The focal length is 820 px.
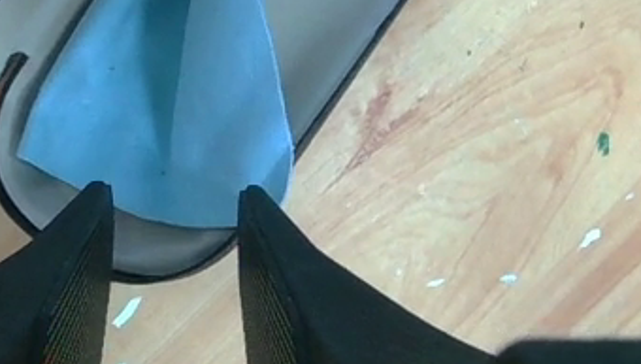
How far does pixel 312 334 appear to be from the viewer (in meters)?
0.083

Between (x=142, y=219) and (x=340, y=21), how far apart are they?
64 mm

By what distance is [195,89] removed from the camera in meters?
0.151

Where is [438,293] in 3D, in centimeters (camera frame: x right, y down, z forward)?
(2.8, 2.8, 21.9)

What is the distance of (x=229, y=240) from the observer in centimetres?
17.5

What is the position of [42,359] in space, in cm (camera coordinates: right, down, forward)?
(-2.5, 1.6, 7.2)

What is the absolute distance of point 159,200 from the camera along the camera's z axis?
164 millimetres

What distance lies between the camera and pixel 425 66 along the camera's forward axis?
0.207 metres

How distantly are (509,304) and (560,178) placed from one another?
0.036m

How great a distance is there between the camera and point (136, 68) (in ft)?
0.510

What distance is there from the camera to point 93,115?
154mm

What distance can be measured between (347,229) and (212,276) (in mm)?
36

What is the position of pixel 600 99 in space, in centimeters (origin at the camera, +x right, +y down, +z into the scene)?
(7.2, -2.3, 22.9)

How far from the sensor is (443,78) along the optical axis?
209 mm

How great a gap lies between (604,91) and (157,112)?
127 mm

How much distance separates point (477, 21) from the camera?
0.691ft
